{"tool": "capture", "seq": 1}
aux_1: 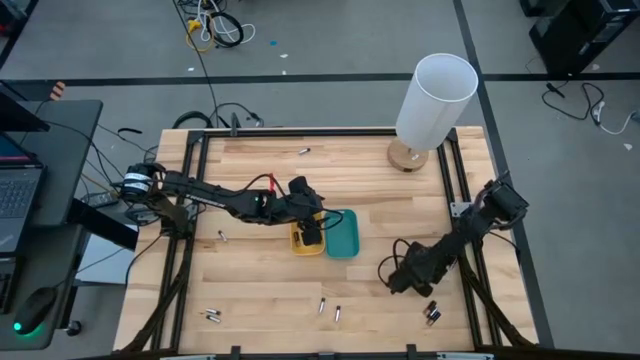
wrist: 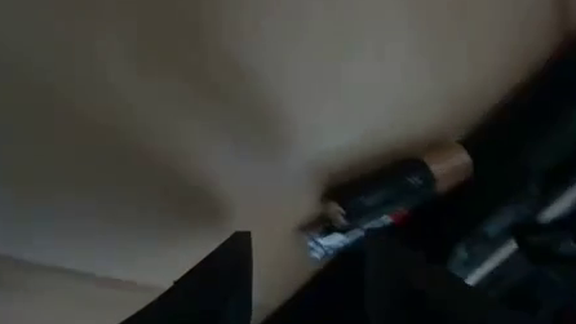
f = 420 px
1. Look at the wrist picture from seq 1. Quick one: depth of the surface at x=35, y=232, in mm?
81 millimeters
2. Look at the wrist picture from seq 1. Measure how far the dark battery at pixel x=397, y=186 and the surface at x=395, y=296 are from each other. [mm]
48 millimeters
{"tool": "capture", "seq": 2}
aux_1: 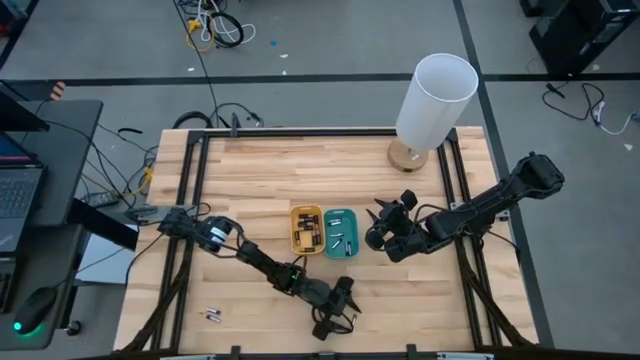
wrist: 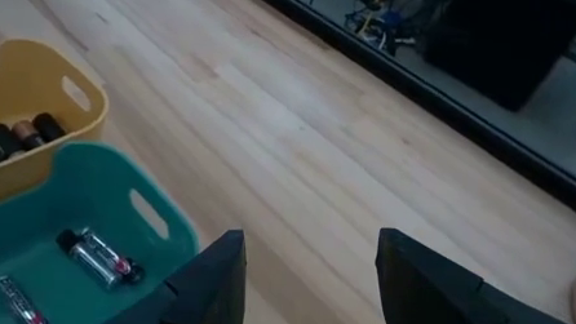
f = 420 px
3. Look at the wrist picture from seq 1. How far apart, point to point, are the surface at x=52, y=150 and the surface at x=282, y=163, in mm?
51 millimeters
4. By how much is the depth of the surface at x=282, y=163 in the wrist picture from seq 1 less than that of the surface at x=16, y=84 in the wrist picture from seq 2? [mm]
166 millimeters
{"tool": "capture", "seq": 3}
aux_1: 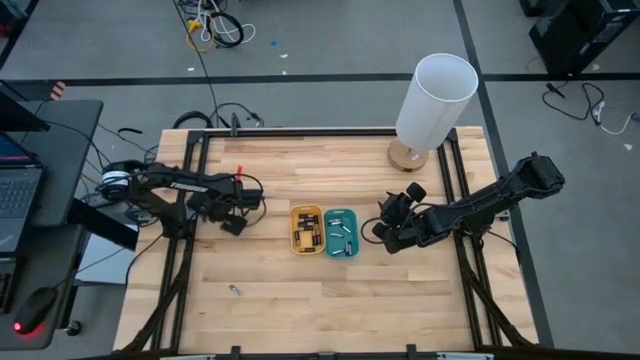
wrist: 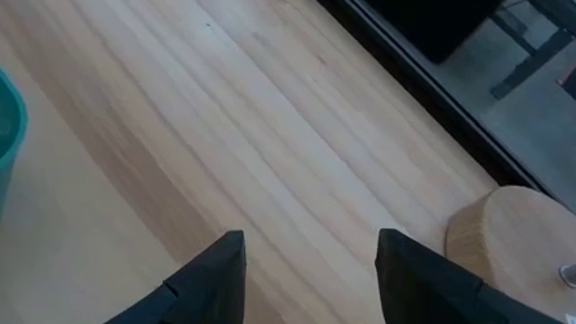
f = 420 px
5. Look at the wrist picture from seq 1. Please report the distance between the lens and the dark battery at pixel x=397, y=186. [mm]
126 millimeters
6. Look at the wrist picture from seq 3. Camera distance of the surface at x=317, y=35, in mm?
380 millimeters
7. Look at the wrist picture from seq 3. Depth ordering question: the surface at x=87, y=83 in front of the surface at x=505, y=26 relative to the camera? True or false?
true
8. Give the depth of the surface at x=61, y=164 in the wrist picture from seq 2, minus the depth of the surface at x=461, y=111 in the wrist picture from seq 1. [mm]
81 millimeters
